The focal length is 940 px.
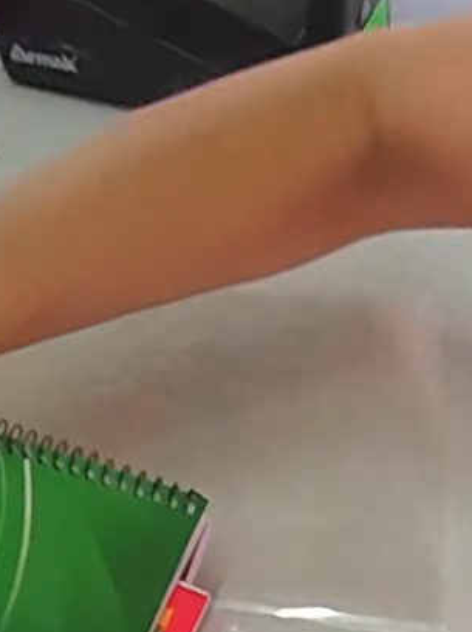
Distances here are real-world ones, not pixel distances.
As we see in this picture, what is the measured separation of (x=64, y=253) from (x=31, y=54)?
240 mm

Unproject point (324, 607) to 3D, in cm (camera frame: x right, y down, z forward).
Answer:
(3.2, 10.7, 33.9)

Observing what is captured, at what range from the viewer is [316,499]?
369mm

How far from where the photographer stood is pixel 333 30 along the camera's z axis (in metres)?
0.435

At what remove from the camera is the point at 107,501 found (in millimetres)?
316

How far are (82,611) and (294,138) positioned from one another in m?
0.163

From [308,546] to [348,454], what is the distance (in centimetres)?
4.3

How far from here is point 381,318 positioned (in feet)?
1.330

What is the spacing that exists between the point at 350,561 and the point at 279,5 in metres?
0.246

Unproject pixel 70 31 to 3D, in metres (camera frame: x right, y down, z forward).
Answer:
(-0.083, -0.142, 0.484)

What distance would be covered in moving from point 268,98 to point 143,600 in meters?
0.163

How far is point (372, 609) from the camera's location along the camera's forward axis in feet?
1.108

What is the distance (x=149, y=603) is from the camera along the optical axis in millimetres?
298

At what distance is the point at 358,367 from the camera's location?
398mm

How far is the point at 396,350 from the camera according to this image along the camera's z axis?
399mm

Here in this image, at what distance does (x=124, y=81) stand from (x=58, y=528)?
266 millimetres

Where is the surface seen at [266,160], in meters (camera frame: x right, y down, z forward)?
(0.009, -0.047, 0.294)

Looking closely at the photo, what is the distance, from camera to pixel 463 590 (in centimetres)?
33.7
